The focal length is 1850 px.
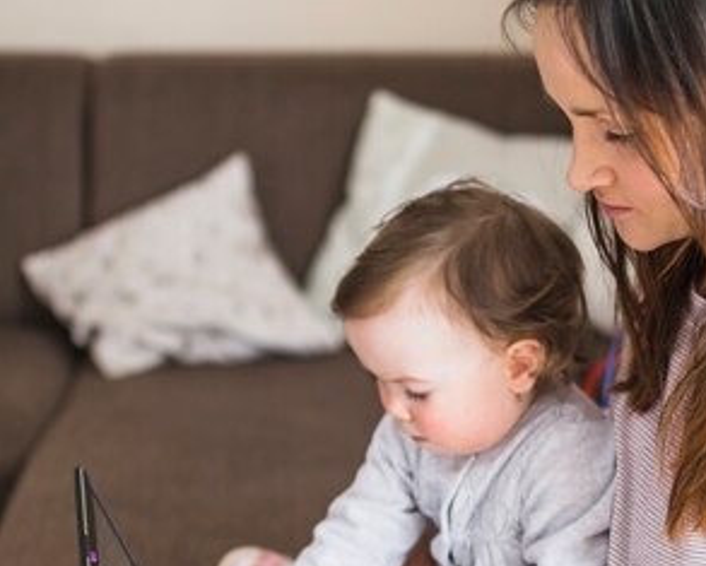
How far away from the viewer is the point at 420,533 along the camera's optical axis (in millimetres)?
1684

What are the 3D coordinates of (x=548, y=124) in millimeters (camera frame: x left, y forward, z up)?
(-332, 3175, 270)

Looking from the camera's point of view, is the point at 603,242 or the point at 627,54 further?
the point at 603,242

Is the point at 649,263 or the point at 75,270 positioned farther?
the point at 75,270

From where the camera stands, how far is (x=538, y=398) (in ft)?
5.28

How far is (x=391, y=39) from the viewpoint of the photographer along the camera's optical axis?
11.5 feet

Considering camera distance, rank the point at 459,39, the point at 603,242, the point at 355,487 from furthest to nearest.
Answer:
the point at 459,39, the point at 355,487, the point at 603,242

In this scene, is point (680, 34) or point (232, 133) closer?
point (680, 34)

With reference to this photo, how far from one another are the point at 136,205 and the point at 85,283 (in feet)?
0.68

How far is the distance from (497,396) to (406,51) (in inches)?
74.8

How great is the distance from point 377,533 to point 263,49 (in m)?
1.96

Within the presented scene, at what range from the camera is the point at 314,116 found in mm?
3182

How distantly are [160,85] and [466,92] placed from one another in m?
0.53

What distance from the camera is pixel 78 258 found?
305 centimetres

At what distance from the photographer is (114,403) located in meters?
2.75

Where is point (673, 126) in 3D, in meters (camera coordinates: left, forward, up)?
(-0.20, 1.18, 0.10)

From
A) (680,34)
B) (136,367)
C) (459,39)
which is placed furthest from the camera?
(459,39)

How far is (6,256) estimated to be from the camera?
3149 millimetres

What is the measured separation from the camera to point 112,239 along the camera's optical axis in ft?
10.0

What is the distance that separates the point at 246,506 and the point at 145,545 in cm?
18

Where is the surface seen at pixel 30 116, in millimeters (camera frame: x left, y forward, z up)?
(552, 3174, 283)

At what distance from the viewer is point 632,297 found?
1401 mm

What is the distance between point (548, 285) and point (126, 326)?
4.85ft
